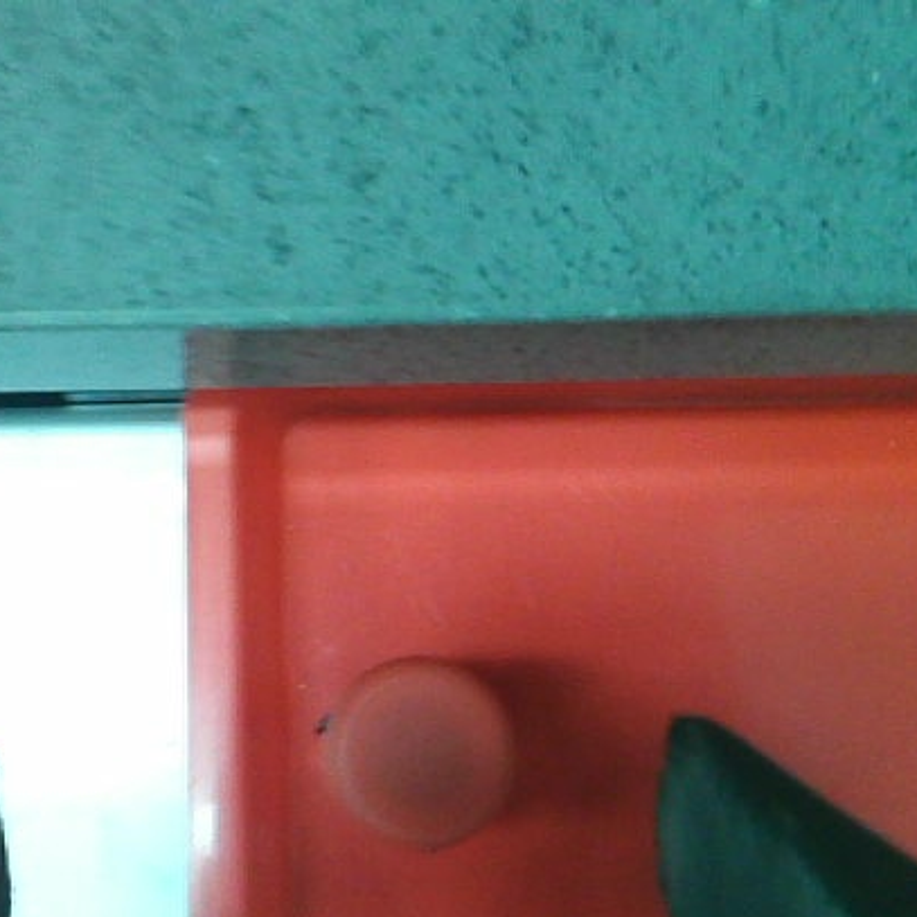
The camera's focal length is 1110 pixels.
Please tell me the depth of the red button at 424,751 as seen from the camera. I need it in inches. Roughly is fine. ~9 inches.
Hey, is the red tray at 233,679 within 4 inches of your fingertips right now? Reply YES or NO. NO.
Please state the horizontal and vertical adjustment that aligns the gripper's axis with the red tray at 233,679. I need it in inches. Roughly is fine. Move the gripper 1 inch left and 2 inches down.
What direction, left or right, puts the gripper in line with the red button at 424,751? Right.
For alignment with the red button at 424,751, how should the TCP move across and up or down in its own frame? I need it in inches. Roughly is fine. 1 inch right, 2 inches down.
